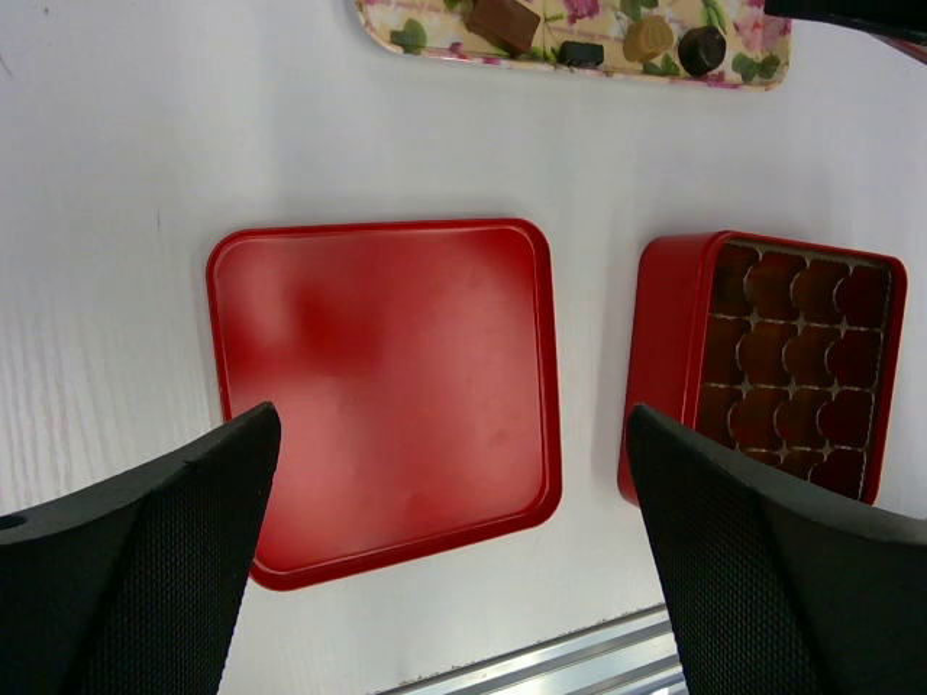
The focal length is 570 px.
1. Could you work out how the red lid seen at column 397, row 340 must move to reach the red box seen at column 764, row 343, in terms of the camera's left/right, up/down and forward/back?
224 mm right, 1 mm down and 45 mm forward
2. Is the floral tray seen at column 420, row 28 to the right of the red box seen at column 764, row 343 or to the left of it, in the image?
left
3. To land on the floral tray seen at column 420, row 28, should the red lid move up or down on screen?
up
